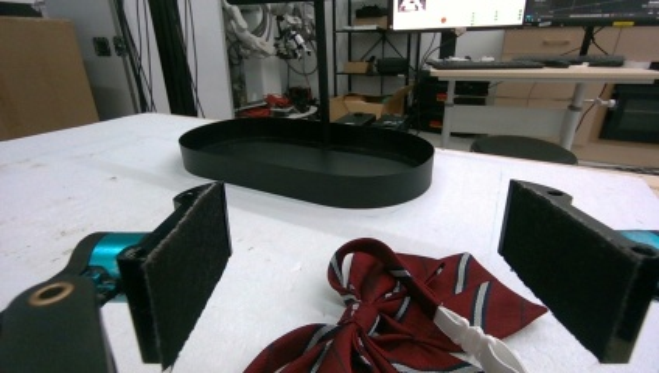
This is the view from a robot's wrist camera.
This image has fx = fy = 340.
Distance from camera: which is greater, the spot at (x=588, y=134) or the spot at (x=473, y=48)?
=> The spot at (x=473, y=48)
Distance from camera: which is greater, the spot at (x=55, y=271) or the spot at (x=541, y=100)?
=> The spot at (x=541, y=100)
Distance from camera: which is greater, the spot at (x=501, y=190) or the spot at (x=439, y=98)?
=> The spot at (x=439, y=98)
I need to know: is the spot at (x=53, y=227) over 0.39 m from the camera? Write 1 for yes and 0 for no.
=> 0
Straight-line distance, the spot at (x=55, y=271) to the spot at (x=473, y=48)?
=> Roughly 2.91 m
